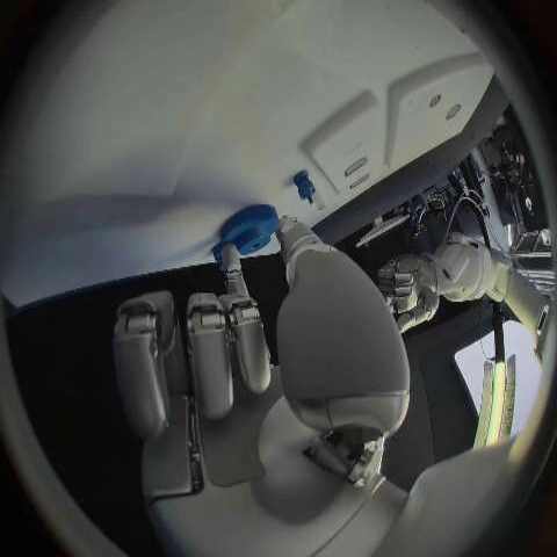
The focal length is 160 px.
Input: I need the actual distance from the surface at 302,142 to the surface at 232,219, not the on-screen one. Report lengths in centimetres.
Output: 7.5
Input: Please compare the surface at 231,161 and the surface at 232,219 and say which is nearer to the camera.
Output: surface at 231,161
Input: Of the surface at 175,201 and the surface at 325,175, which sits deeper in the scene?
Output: surface at 325,175
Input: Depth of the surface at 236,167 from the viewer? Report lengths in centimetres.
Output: 8.1
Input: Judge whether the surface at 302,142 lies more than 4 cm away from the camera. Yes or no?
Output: Yes
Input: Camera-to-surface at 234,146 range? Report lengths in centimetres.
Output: 6.7
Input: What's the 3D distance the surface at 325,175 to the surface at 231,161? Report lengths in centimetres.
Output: 9.4
